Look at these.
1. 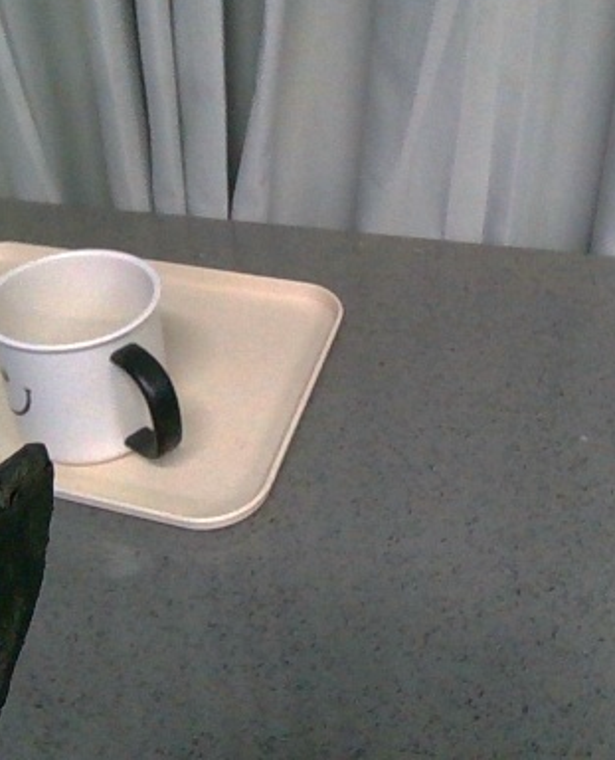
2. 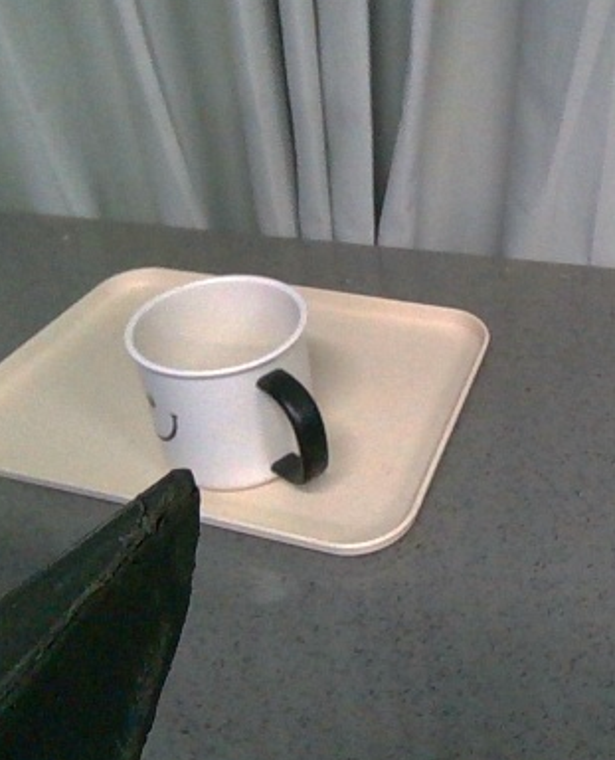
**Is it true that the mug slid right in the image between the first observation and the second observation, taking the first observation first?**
yes

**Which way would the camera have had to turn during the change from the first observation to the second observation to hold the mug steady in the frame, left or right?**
right

